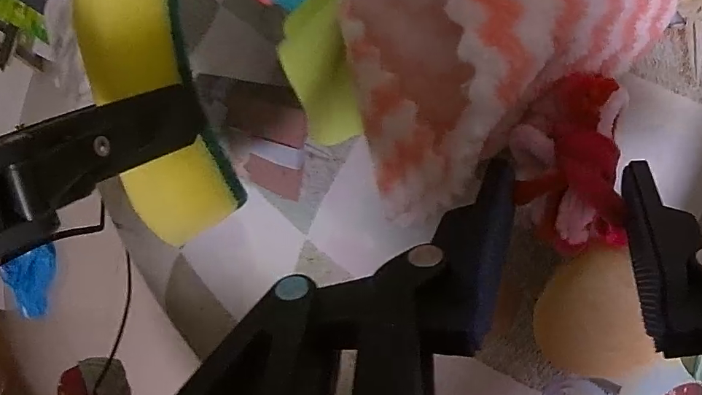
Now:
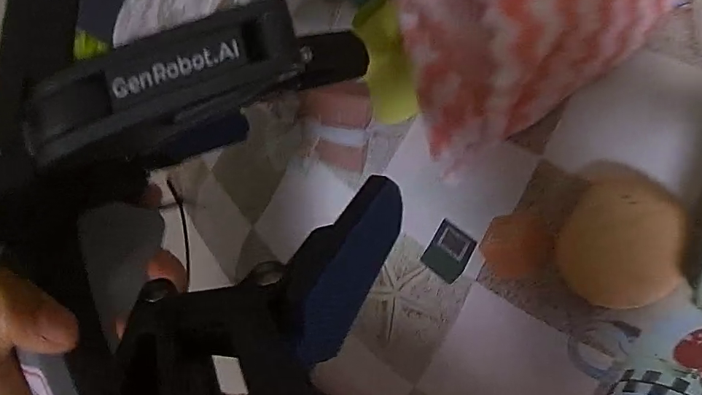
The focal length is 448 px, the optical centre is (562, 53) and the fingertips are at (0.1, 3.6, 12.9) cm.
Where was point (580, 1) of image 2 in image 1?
[571, 18]
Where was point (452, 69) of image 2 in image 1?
[408, 94]
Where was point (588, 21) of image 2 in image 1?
[580, 43]
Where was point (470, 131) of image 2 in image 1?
[430, 168]
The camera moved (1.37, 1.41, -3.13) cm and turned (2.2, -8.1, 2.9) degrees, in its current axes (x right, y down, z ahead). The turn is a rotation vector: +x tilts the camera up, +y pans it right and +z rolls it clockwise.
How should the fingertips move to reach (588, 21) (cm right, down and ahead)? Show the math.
Same point in image 1: (580, 43)
Lens distortion: small
Corrected for the turn = (580, 43) rotated by (-2.2, 8.1, -2.9) degrees = (644, 58)
Parallax in x = 644 - 588 = 56 px
Pixels from centre = 644 - 562 = 82 px
Depth = (focal length * move right - pixels from centre * move ahead) / parallax = (448 * 1.37 - 82 * (-3.13)) / 56 = (613.76 - (-256.66)) / 56 = 870.42 / 56 = 15.5 cm
Right of the camera = (x - centre x) * depth / focal length = (588 - 562) * 15.5 / 448 = 0.9 cm
Down from the camera = (y - centre y) * depth / focal length = (21 - 53) * 15.5 / 448 = -1.1 cm
Offset = (right, down, depth) - fingertips = (0.9, -1.1, 15.5) - (0.1, 3.6, 12.9) = (0.8, -4.7, 2.6) cm
Would the fingertips close on that exact spot? no
